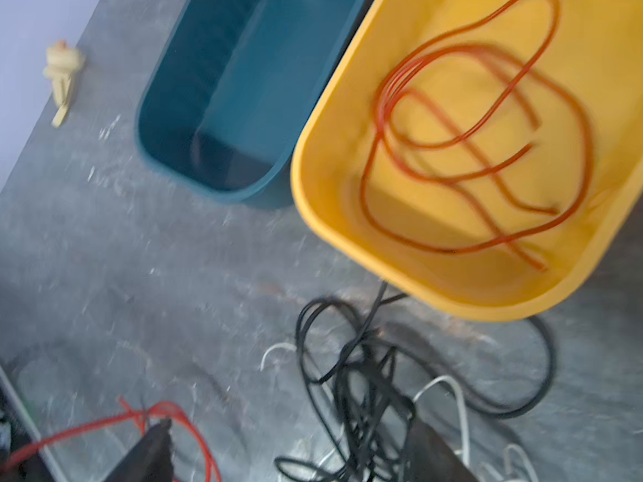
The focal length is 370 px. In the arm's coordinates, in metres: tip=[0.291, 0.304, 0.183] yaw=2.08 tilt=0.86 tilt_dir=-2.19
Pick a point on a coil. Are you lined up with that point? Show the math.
Coil: at (479, 122)
Where the gripper would land if it went straight down: (400, 386)
Offset right in the picture ≈ 0.065 m
Offset up in the picture ≈ 0.156 m
Picture right, in the arm's axes = (cos(yaw), sin(yaw)) = (cos(2.08), sin(2.08)) = (-0.487, 0.873)
Picture up, in the arm's axes = (-sin(yaw), cos(yaw)) = (-0.873, -0.487)
Move = offset right × picture right + offset up × picture up = 0.065 × (-0.487, 0.873) + 0.156 × (-0.873, -0.487) = (-0.168, -0.019) m
Goal = tip + move = (0.291, 0.304) + (-0.168, -0.019) = (0.123, 0.285) m
Length of the move = √((-0.168)² + (-0.019)²) = 0.169 m
Lined up (within 0.02 m)? 0.169 ≥ 0.02, so no
